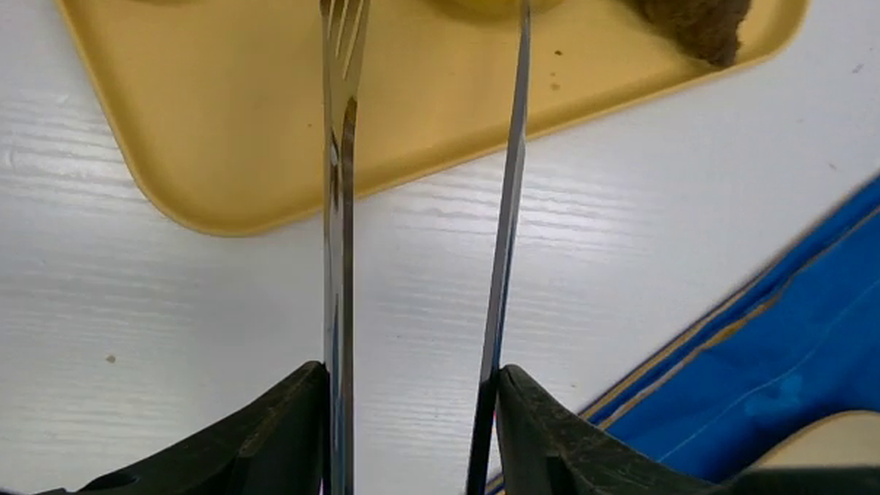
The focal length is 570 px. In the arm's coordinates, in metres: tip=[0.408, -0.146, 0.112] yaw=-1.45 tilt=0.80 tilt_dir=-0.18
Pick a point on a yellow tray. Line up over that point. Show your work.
Yellow tray: at (206, 66)
Spot straight below the gripper: (355, 317)
Error right in the image: about -0.053 m
Error up in the image: about 0.096 m
Image right, in the arm's axes = (cos(yaw), sin(yaw)) = (cos(-1.45), sin(-1.45)) = (0.121, -0.993)
Image up, in the arm's axes = (-sin(yaw), cos(yaw)) = (0.993, 0.121)
Move = error right * image right + error up * image up = -0.053 * (0.121, -0.993) + 0.096 * (0.993, 0.121) = (0.089, 0.064) m
New position = tip + move = (0.408, -0.146) + (0.089, 0.064) = (0.497, -0.082) m
Length of the move = sqrt(0.089^2 + 0.064^2) = 0.110 m
Lined up before moving (within 0.02 m)? 0.110 >= 0.02, so no
